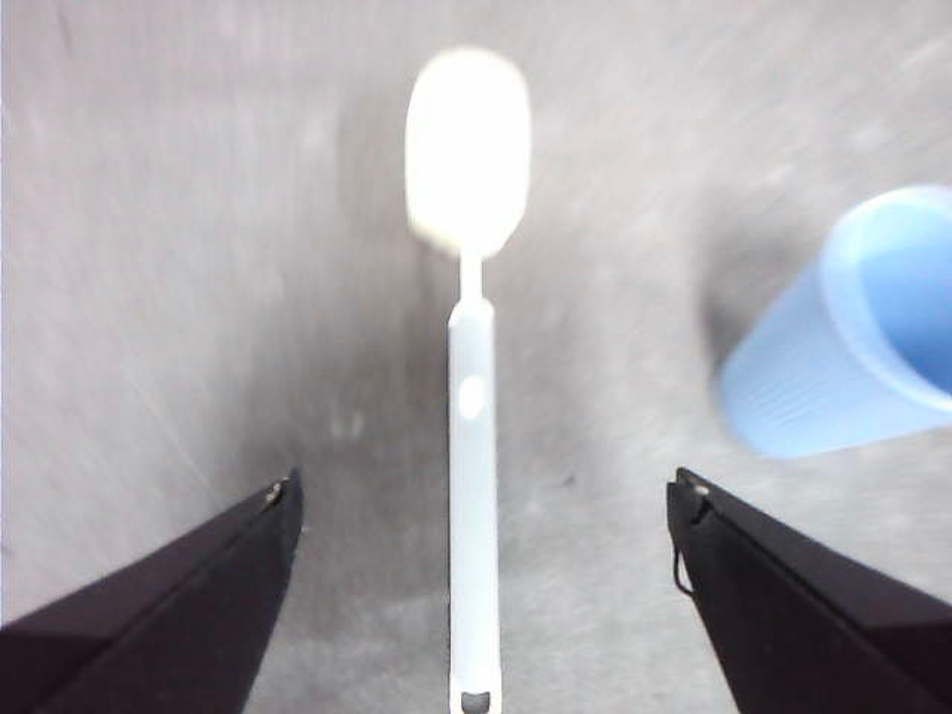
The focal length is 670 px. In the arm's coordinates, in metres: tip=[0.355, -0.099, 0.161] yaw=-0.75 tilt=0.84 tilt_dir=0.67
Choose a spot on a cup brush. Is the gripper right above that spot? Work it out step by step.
Cup brush: at (472, 446)
Where the gripper would land: (425, 599)
Gap right in the picture ≈ 0.018 m
Gap up in the picture ≈ 0.062 m
Picture right, in the arm's axes = (cos(yaw), sin(yaw)) = (cos(-0.75), sin(-0.75)) = (0.732, -0.682)
Picture up, in the arm's axes = (-sin(yaw), cos(yaw)) = (0.682, 0.732)
Move = gap right * picture right + gap up * picture up = 0.018 * (0.732, -0.682) + 0.062 * (0.682, 0.732) = (0.055, 0.033) m
Goal = tip + move = (0.355, -0.099) + (0.055, 0.033) = (0.410, -0.066) m
Length of the move = sqrt(0.055^2 + 0.033^2) = 0.064 m
Lined up (within 0.02 m)? 0.064 >= 0.02, so no
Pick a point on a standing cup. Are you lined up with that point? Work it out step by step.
Standing cup: at (856, 336)
Where the gripper would land: (425, 599)
Gap right in the picture ≈ 0.126 m
Gap up in the picture ≈ 0.068 m
Picture right, in the arm's axes = (cos(yaw), sin(yaw)) = (cos(-0.75), sin(-0.75)) = (0.732, -0.682)
Picture up, in the arm's axes = (-sin(yaw), cos(yaw)) = (0.682, 0.732)
Move = gap right * picture right + gap up * picture up = 0.126 * (0.732, -0.682) + 0.068 * (0.682, 0.732) = (0.139, -0.036) m
Goal = tip + move = (0.355, -0.099) + (0.139, -0.036) = (0.494, -0.135) m
Length of the move = sqrt(0.139^2 + (-0.036)^2) = 0.144 m
Lined up (within 0.02 m)? 0.144 >= 0.02, so no
